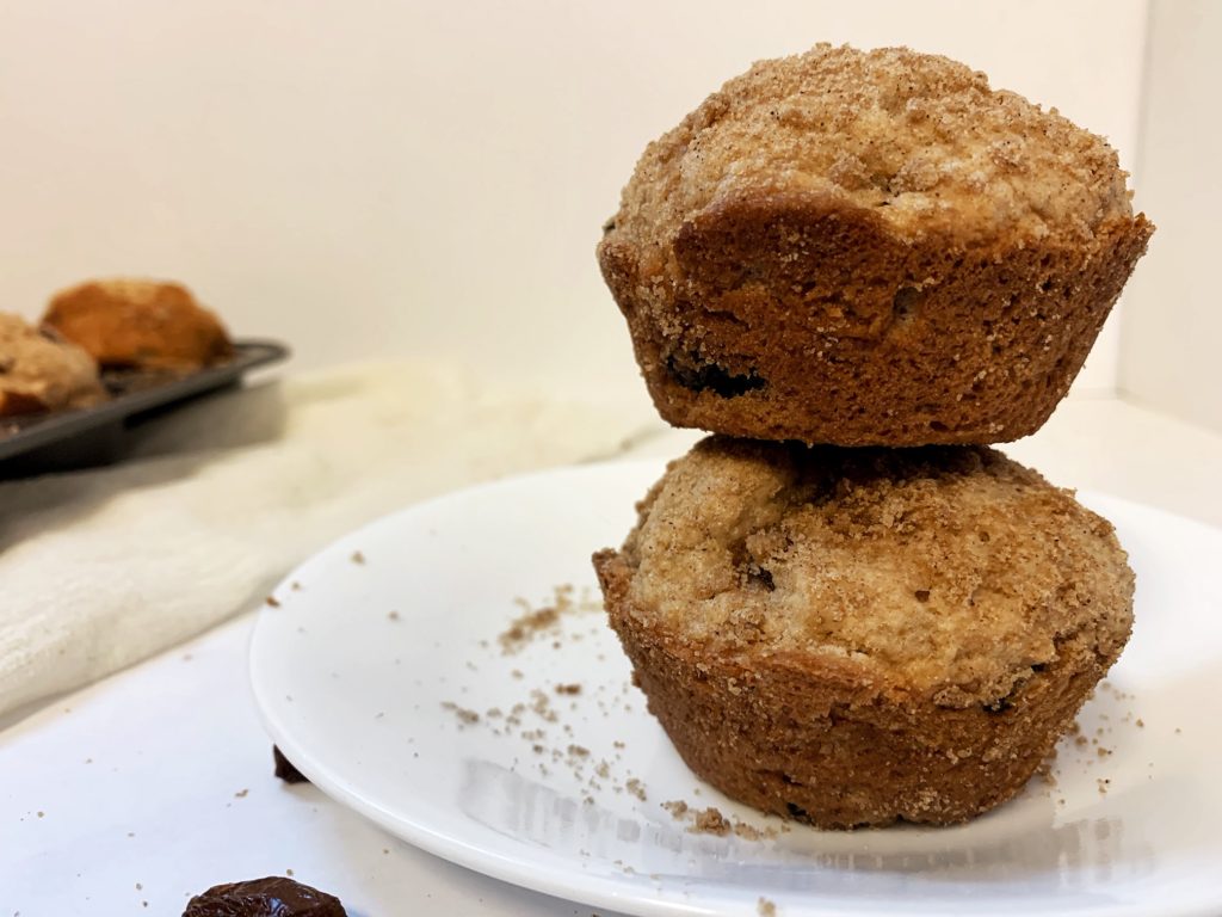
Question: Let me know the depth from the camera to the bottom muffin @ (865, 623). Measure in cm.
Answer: Roughly 21 cm

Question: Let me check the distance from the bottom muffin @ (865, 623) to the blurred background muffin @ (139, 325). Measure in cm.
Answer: Roughly 32 cm

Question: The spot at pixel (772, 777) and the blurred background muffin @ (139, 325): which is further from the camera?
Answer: The blurred background muffin @ (139, 325)

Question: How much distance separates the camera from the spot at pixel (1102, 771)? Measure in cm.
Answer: Roughly 23 cm

